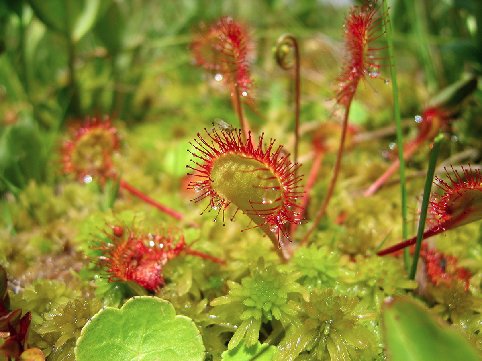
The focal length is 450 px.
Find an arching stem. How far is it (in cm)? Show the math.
Position in the image: (334, 175)
Edges: (304, 243), (353, 94)
Apparent size = sqrt((353 - 304)**2 + (243 - 94)**2) = 157 px
Real size ~ 2.5 cm
Distance = focal length * real size / apparent size = 450 * 2.5 / 157 = 7.2 cm
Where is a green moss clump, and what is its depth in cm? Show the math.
Position in the image: (260, 301)
Edges: (228, 321), (301, 274)
Apparent size = sqrt((301 - 228)**2 + (321 - 274)**2) = 87 px
Real size ~ 1.1 cm
Distance = focal length * real size / apparent size = 450 * 1.1 / 87 = 5.7 cm
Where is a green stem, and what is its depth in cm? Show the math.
Position in the image: (425, 200)
Edges: (411, 278), (440, 134)
Apparent size = sqrt((440 - 411)**2 + (278 - 134)**2) = 147 px
Real size ~ 1.7 cm
Distance = focal length * real size / apparent size = 450 * 1.7 / 147 = 5.2 cm
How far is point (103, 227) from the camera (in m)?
0.07
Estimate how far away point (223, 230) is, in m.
0.08
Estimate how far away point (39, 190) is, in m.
0.09
